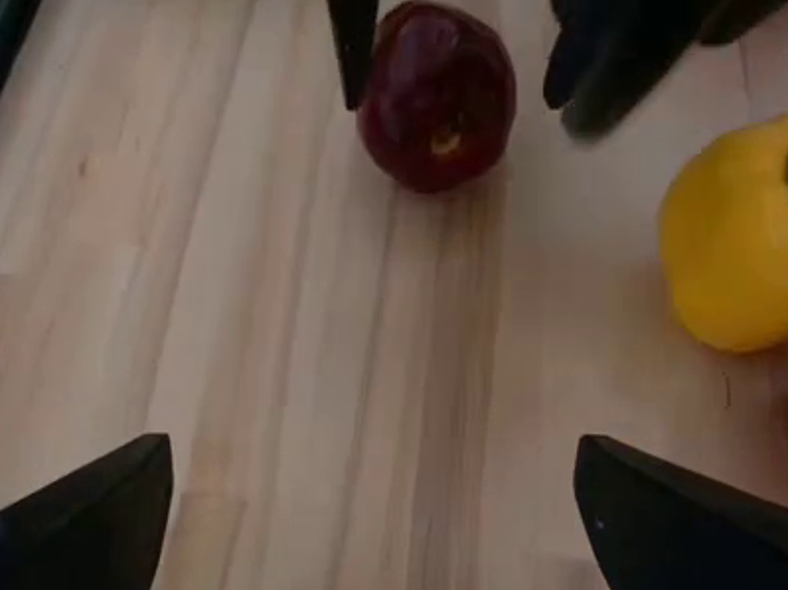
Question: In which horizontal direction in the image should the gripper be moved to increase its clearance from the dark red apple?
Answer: left

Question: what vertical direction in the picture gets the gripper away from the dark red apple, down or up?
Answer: down

